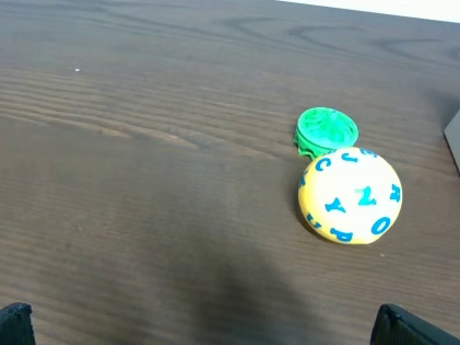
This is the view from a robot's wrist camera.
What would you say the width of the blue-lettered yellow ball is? 0.061 metres
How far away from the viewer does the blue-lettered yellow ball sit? 0.214 metres
